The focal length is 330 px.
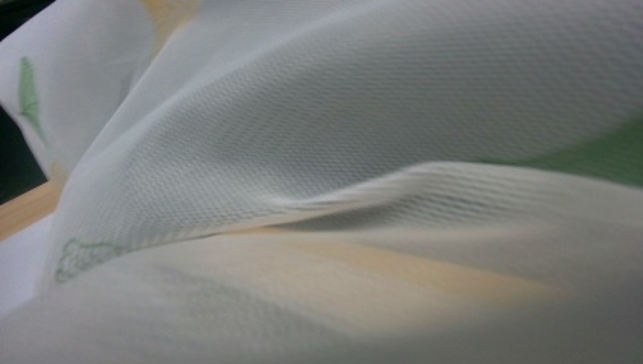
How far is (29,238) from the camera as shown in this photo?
0.812 ft

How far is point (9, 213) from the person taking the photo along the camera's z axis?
0.28m

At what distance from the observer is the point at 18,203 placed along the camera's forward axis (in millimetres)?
291

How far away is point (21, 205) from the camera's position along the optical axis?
0.29m

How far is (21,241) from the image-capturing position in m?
0.25
